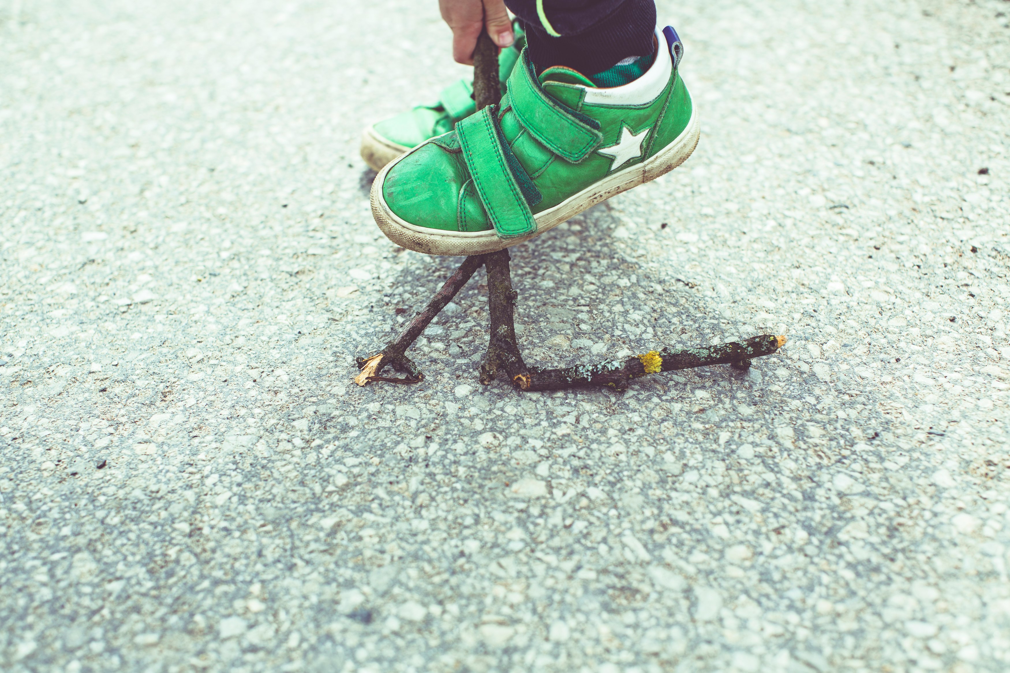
Q: What gripper opening do I need for the velcro strap seen at (494,176)? (Unit: m)
A: around 0.021 m
Q: How wide is the forked twig seen at (506,314) from the gripper's point of view? (Unit: m)
A: around 0.183 m
Q: What distance is the forked twig seen at (506,314) from the camera at? (Unit: m)
A: around 0.485 m
Q: Need the pair of green sneakers seen at (525,153)'s length. (Unit: m)
A: around 0.181 m
Q: Estimate the distance that separates the shoe toe cap seen at (425,188) and the velcro strap seen at (494,176). (Unit: m)
A: around 0.038 m
